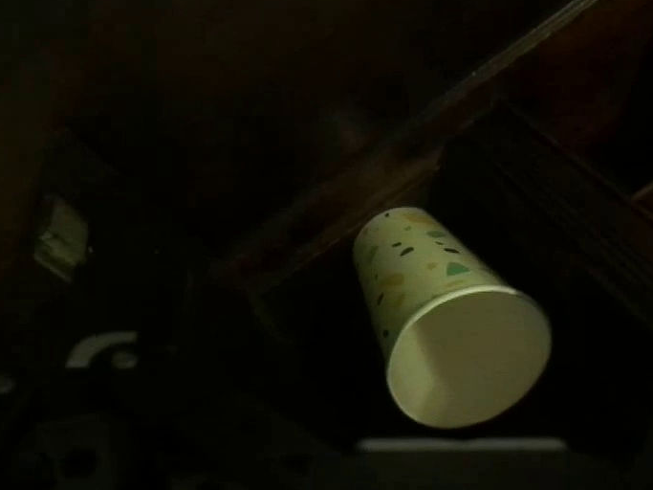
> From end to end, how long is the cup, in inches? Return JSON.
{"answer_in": 4.7}
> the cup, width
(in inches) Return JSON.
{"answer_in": 3.0}
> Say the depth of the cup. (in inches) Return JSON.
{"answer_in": 13.6}
